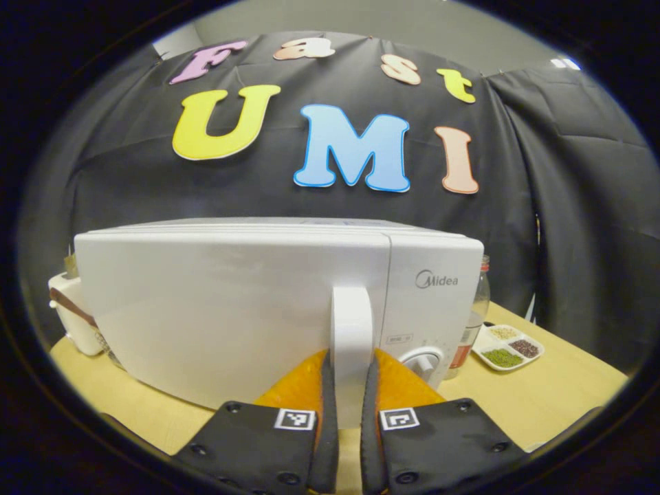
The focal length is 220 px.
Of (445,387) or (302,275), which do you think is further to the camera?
(445,387)

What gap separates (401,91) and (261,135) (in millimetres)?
556

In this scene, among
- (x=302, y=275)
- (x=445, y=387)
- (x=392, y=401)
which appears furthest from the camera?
(x=445, y=387)

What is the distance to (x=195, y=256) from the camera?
4.90 inches

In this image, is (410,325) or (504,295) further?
(504,295)

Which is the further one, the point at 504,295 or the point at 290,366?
the point at 504,295

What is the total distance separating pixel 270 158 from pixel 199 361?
56.6 cm

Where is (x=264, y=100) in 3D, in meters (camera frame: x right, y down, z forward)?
(-0.218, -0.525, 0.522)

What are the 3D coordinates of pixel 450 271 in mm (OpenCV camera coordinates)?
(83, 18, 134)

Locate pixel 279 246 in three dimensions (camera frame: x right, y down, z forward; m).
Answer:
(-0.029, -0.001, 0.125)

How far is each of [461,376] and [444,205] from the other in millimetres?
589

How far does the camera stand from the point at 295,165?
563 mm

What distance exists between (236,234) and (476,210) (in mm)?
812

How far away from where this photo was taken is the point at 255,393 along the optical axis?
143mm

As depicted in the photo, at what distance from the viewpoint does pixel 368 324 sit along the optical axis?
0.362 ft

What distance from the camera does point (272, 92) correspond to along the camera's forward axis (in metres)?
0.524

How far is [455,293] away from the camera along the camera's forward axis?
13.8 cm

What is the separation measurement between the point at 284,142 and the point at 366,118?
282 millimetres

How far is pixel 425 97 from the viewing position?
621mm

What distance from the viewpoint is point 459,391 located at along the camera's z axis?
0.746 ft

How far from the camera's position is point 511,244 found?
656mm

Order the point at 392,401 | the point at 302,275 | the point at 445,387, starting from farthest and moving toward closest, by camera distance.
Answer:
the point at 445,387 > the point at 302,275 > the point at 392,401

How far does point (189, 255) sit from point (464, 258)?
0.187 metres
